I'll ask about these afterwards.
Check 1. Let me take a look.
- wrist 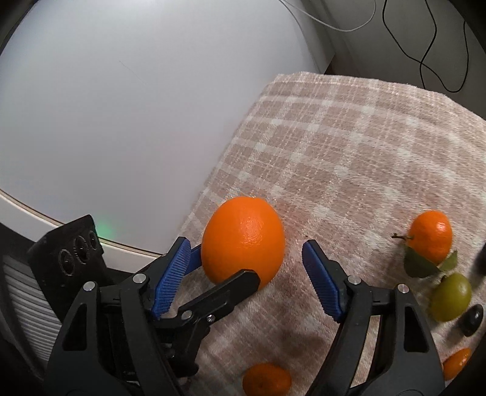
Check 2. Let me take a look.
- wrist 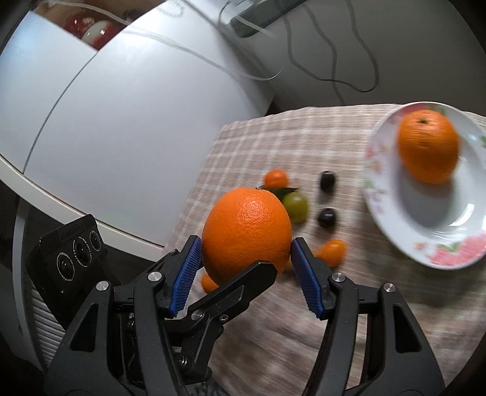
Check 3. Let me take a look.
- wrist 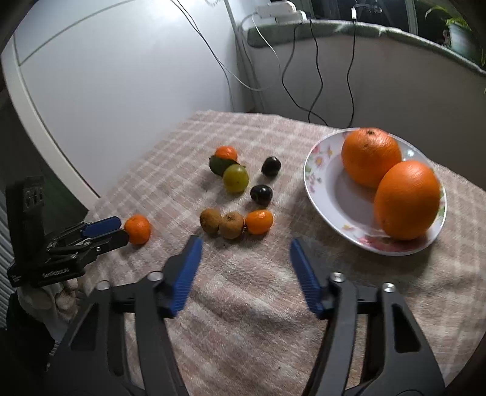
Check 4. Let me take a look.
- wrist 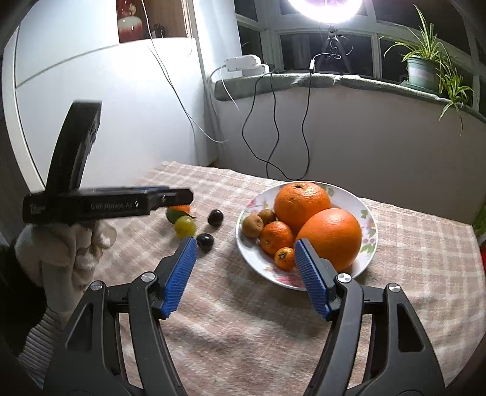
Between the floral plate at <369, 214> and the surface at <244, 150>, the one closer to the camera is the floral plate at <369, 214>.
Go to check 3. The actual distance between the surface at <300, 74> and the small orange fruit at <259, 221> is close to 50.8cm.
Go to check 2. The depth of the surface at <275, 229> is 10.9cm.
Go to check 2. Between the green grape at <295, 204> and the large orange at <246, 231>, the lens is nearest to the large orange.
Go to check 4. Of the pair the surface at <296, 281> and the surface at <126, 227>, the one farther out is the surface at <126, 227>.
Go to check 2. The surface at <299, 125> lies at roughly 29.4cm from the camera.
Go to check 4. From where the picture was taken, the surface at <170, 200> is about 17.6cm away.
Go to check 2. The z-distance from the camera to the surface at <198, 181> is 42.5cm.
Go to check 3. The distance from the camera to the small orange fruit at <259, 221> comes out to 18.4cm.
